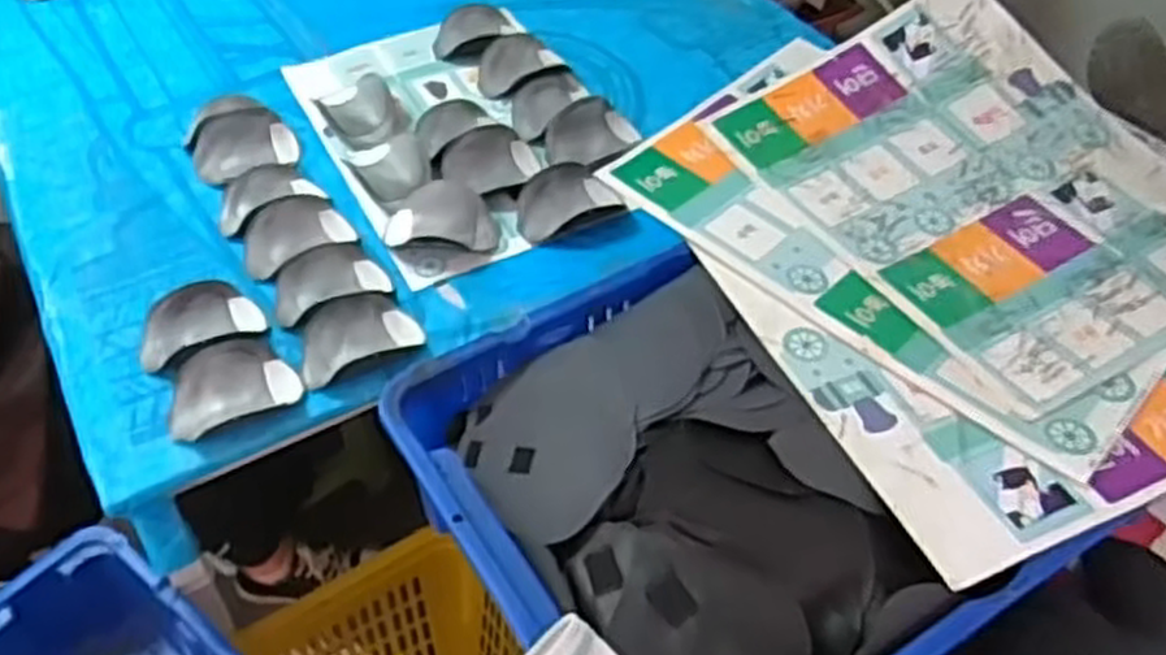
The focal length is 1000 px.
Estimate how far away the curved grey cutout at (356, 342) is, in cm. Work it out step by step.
Endpoints: (302, 376), (420, 325)
Physical size ≈ 14.6 cm
Size in the image = sqrt((420 - 302)^2 + (376 - 325)^2) = 129 px
Depth = focal length * physical size / size in the image = 1000 * 14.6 / 129 = 113.2 cm
